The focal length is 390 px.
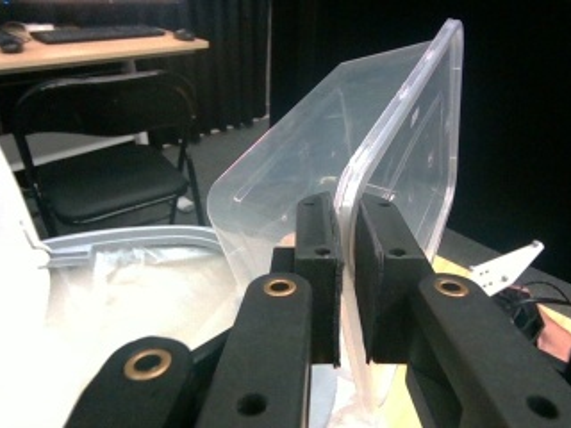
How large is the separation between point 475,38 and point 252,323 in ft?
4.86

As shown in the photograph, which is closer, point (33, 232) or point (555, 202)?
point (33, 232)

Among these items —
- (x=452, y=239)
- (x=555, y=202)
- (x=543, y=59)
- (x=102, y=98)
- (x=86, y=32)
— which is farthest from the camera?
(x=452, y=239)

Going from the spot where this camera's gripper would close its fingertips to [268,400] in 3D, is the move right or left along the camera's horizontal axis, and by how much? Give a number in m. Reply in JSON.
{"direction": "left", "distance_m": 0.018}

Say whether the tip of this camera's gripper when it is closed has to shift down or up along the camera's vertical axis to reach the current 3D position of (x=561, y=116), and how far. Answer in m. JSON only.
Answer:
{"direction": "up", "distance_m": 0.318}

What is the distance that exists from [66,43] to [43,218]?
67.3 centimetres

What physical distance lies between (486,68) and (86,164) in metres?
1.36

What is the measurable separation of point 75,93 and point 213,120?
1609 millimetres

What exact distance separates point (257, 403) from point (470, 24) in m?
1.50

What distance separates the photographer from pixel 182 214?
1.69 meters

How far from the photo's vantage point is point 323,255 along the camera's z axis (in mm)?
81

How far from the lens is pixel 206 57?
226.4cm

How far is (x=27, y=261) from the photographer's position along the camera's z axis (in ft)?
0.79

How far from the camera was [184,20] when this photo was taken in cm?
198.9

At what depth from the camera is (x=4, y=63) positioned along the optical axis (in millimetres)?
1147

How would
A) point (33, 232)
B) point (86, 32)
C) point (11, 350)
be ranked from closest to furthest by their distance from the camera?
point (11, 350) → point (33, 232) → point (86, 32)

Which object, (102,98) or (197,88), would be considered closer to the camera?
(102,98)

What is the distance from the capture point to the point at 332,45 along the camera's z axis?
1.48 metres

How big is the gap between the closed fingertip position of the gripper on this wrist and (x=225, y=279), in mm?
192

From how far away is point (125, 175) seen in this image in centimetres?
124.0

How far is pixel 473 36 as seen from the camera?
1252 millimetres

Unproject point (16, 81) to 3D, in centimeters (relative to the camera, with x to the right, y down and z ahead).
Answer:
(-105.1, -52.2, 157.1)

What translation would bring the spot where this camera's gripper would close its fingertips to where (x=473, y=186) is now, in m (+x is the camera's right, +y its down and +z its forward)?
(0.714, -0.115, 1.346)

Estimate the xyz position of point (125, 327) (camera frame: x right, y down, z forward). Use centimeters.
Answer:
(-11.2, 8.0, 27.7)

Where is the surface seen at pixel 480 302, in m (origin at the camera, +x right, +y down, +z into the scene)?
(0.035, 0.016, 0.067)

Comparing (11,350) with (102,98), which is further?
(102,98)

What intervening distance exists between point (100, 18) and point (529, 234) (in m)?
1.95
